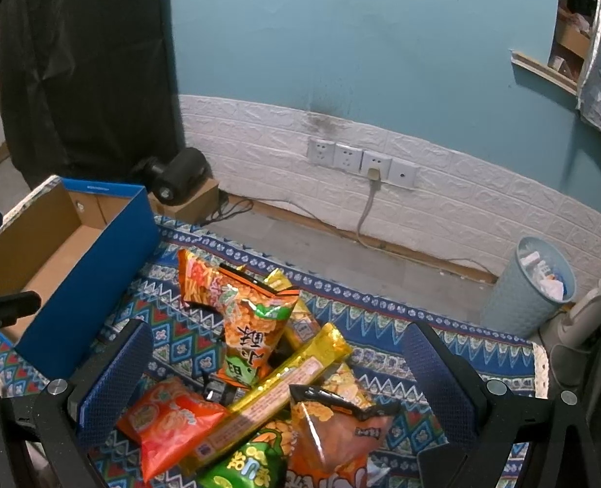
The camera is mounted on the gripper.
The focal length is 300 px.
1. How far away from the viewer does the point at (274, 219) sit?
approximately 110.0 centimeters
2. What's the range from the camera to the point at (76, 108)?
approximately 58.4 centimeters
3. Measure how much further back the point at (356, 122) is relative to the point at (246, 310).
approximately 52.3 centimeters
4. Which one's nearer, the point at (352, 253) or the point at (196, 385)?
the point at (196, 385)
